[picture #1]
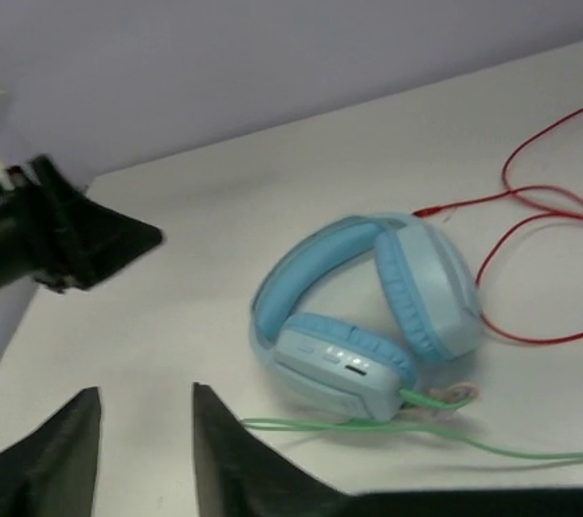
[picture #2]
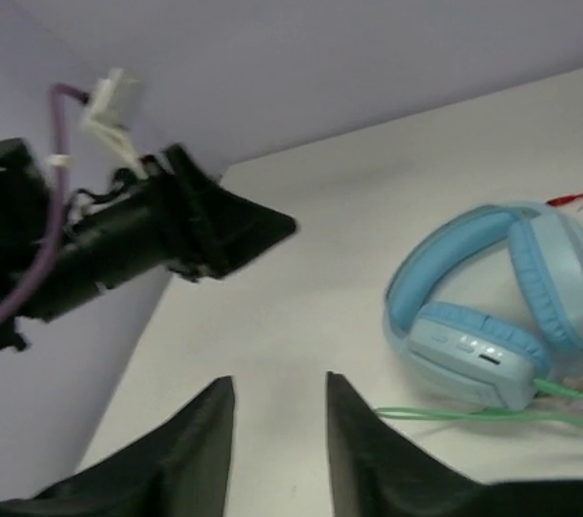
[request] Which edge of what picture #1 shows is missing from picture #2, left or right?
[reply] right
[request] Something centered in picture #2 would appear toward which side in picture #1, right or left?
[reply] left
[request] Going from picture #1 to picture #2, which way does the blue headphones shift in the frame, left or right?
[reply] right
